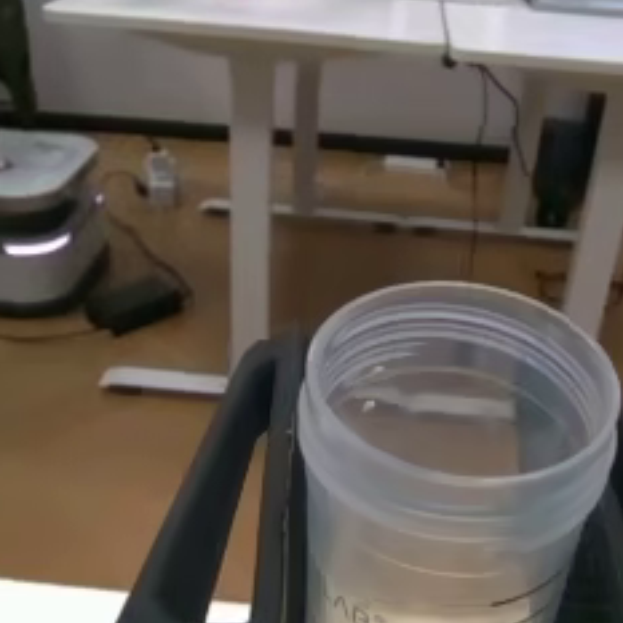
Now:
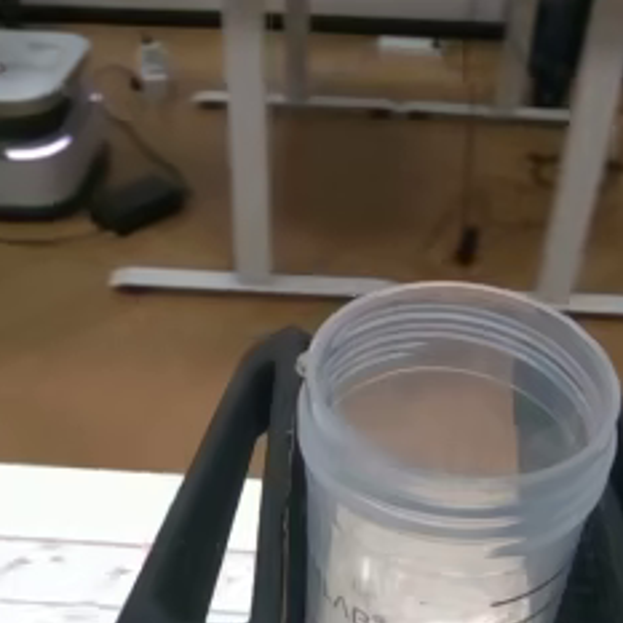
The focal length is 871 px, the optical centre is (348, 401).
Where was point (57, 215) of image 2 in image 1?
[52, 312]
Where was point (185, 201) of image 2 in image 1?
[184, 304]
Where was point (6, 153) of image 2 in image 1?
[5, 249]
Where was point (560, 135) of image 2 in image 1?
[566, 253]
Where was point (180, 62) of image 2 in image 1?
[188, 172]
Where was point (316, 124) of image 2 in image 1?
[321, 236]
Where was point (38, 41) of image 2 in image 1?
[46, 142]
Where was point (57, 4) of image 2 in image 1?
[71, 112]
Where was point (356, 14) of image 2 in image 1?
[364, 134]
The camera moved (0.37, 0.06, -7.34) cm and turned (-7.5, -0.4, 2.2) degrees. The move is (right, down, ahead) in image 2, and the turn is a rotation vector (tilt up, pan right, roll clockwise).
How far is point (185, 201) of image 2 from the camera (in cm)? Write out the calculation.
Same point in image 1: (184, 304)
Lens distortion: small
With the camera's turn undone = (184, 304) rotated by (7.5, 0.4, -2.2) degrees = (181, 193)
Disparity in y = 193 - 201 = -8 px, too small to triangulate
Estimated depth ≈ 205.0 cm
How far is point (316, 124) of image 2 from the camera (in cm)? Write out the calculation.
Same point in image 1: (321, 236)
Lens distortion: small
With the camera's turn undone = (321, 236) rotated by (7.5, 0.4, -2.2) degrees = (317, 115)
Disparity in y = 115 - 124 = -9 px, too small to triangulate
Estimated depth ≈ 241.7 cm
